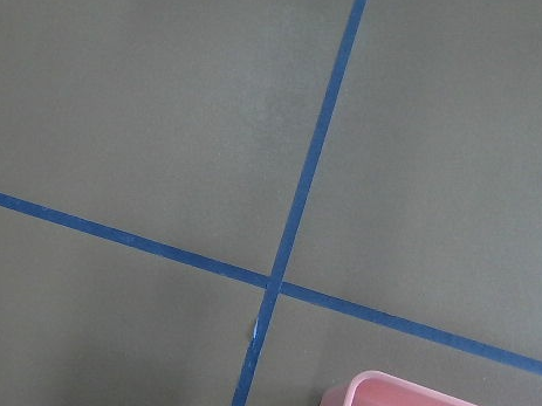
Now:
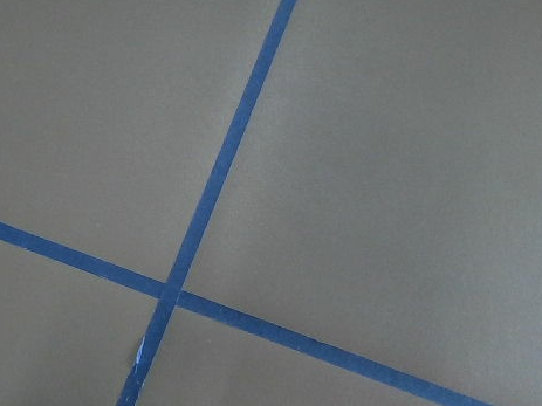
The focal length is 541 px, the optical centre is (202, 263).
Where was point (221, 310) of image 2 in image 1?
[314, 295]
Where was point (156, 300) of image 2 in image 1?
[263, 289]
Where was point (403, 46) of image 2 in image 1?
[441, 75]
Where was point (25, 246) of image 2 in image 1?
[160, 254]
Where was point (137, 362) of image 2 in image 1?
[254, 336]
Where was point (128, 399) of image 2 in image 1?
[250, 365]
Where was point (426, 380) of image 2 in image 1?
[473, 340]
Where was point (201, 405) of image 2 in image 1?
[305, 366]
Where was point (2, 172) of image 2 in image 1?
[137, 197]
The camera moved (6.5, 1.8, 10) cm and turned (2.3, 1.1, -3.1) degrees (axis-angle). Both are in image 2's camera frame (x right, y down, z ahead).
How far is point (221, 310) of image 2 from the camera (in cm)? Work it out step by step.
Match in image 1: (314, 295)
Lens distortion: small
Without the rotation = (314, 295) rotated by (-2.3, -1.1, 3.1) degrees = (301, 322)
Disparity in x = 301 − 221 = 80 px
Pixels from centre = 301 − 202 = 99 px
Depth = (focal length × move right − pixels from centre × move ahead) ÷ disparity = (541 × 6.5 − 99 × 10) ÷ 80 = (3516.5 − 990) ÷ 80 = 2526.5 ÷ 80 = 31.6 cm
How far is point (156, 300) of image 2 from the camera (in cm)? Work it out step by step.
Match in image 1: (263, 289)
Lens distortion: small
Without the rotation = (263, 289) rotated by (-2.3, -1.1, 3.1) degrees = (251, 314)
Disparity in x = 251 − 156 = 95 px
Pixels from centre = 251 − 202 = 49 px
Depth = (focal length × move right − pixels from centre × move ahead) ÷ disparity = (541 × 6.5 − 49 × 10) ÷ 95 = (3516.5 − 490) ÷ 95 = 3026.5 ÷ 95 = 31.9 cm
